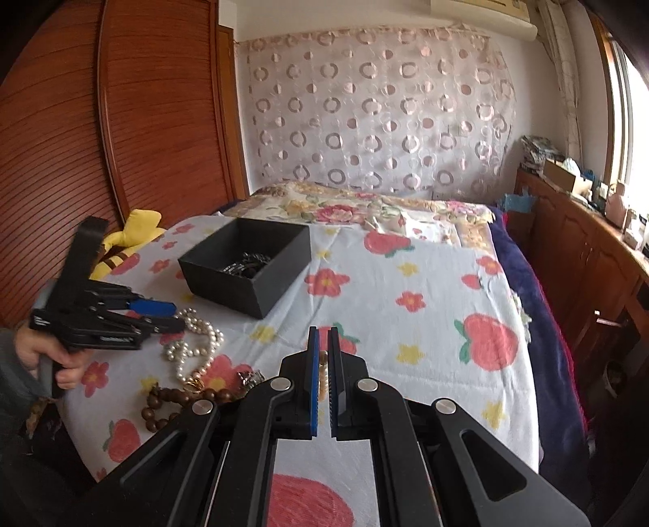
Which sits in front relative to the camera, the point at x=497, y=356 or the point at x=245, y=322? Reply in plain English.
The point at x=497, y=356, it seems.

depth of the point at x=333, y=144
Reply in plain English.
192.7 cm or so.

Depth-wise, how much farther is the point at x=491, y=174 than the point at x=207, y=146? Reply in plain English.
47.9 cm behind.

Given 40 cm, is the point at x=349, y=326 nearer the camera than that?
Yes.

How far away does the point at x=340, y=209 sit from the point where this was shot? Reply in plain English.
122.8 cm or so.

